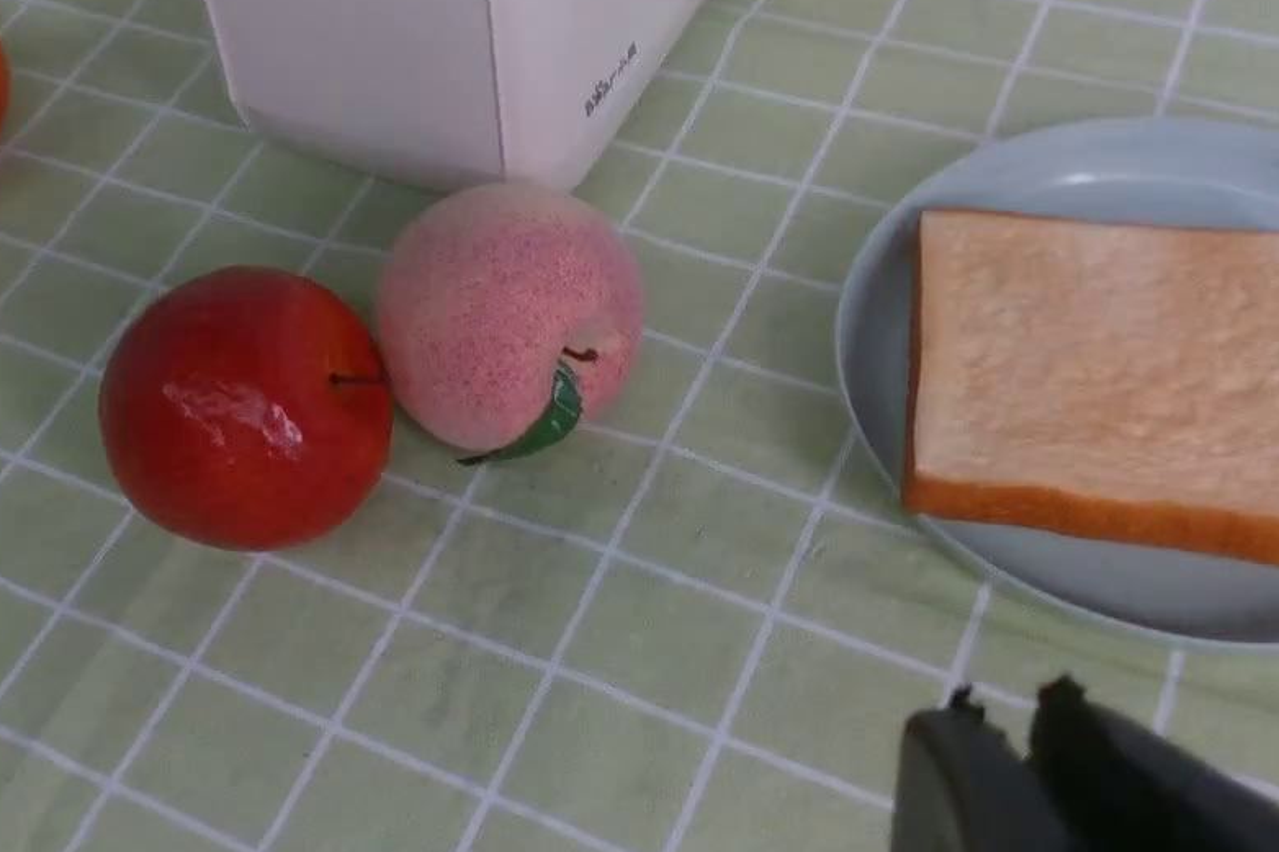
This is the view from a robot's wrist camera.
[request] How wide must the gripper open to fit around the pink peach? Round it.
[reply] Around 3 in across.
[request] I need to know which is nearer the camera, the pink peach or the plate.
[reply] The pink peach, by the look of it.
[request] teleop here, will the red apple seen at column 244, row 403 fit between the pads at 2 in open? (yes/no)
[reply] no
